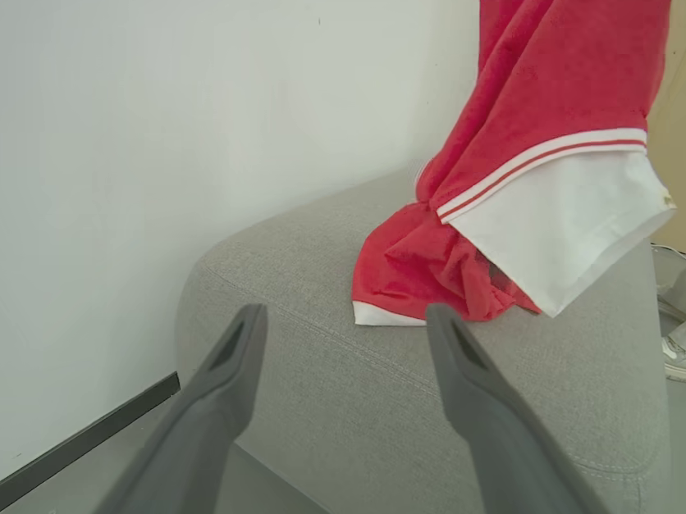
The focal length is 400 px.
**How far is pixel (528, 239) from me, looking through this camera? (Unit: mm) Tell me briefly.**
The depth at pixel (528, 239) is 295 millimeters.

**How far into the scene is pixel (652, 425), counting from the camera? (Unit: mm) Answer in a sentence.**
The estimated depth of pixel (652, 425) from the camera is 322 millimeters.

**please estimate depth for pixel (377, 360)
(Unit: mm) Tell me briefly.**
The distance from the camera to pixel (377, 360) is 365 millimeters.

**Pixel (639, 51) is it farther from camera than pixel (39, 368)? (yes/no)**
No.

**What's the distance to pixel (213, 29) from the camera position? (Unit: mm) Tell me briefly.**
Pixel (213, 29) sits 499 millimeters from the camera.

